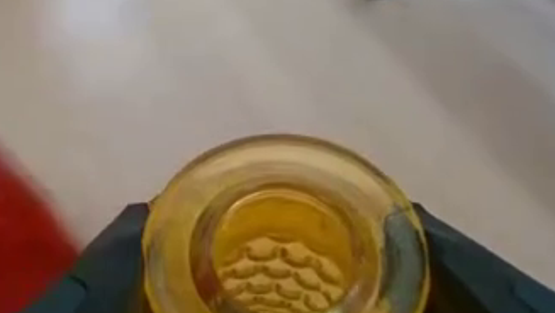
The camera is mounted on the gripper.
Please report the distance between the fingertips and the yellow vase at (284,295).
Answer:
The fingertips are 0.018 m from the yellow vase at (284,295).
